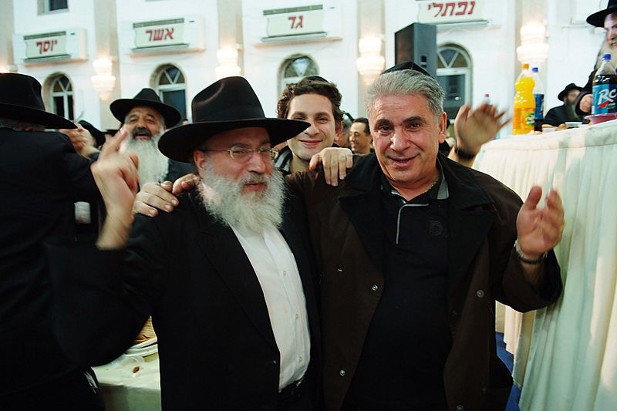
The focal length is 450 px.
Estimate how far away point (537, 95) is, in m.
2.143
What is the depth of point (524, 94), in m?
1.951
